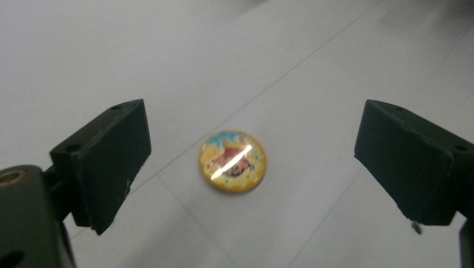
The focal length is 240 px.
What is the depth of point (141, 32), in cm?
21.7
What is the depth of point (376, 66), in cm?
22.4
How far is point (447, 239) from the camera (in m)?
0.15
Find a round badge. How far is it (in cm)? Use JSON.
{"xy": [233, 158], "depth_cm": 15.6}
